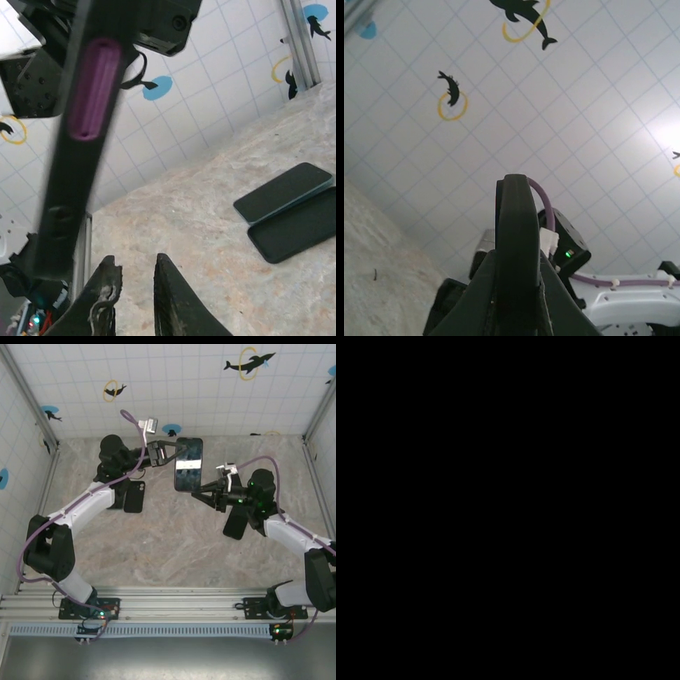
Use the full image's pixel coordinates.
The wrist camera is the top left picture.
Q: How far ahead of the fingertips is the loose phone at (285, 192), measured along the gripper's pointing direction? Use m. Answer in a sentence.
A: The along-axis distance from the fingertips to the loose phone at (285, 192) works out to 0.308 m.
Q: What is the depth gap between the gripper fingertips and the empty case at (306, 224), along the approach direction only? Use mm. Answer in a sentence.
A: Moving straight along its axis, the tool tip reaches the level of the empty case at (306, 224) after 237 mm.
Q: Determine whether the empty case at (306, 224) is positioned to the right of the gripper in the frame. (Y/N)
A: Y
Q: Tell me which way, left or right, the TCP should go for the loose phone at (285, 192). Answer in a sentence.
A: From the hand's current position, the loose phone at (285, 192) is to the right.
